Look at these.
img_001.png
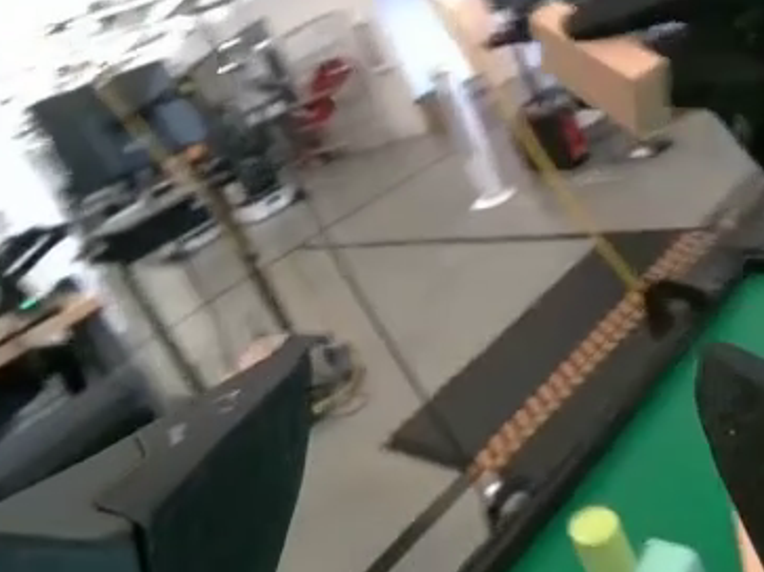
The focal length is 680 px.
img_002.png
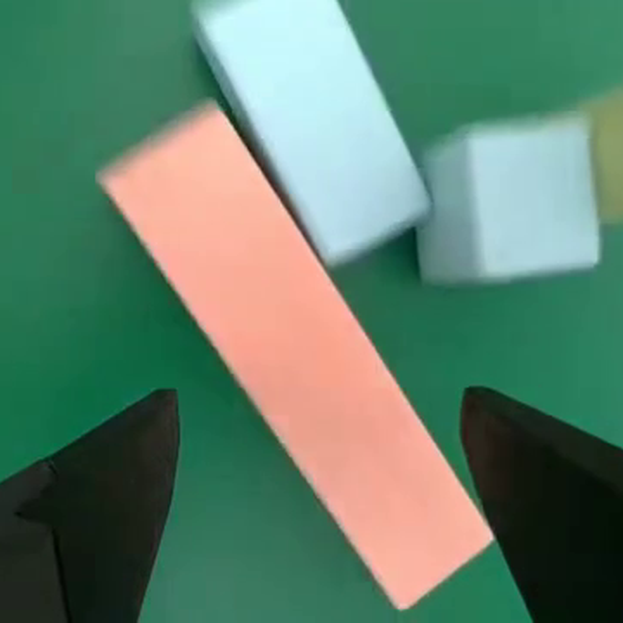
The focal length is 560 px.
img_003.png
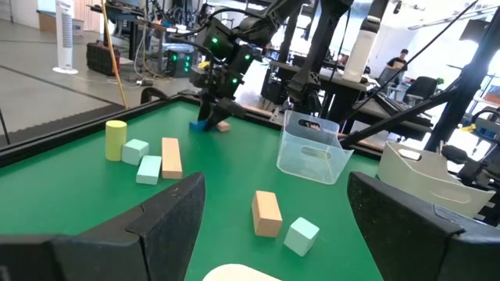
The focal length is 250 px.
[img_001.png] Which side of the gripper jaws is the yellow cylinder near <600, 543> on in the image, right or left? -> right
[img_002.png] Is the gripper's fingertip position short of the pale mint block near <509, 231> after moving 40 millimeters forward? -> No.
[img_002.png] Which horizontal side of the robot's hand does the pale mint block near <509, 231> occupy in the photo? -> right
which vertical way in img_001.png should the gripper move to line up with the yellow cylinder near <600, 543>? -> down
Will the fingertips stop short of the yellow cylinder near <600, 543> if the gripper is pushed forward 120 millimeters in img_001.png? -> Yes.
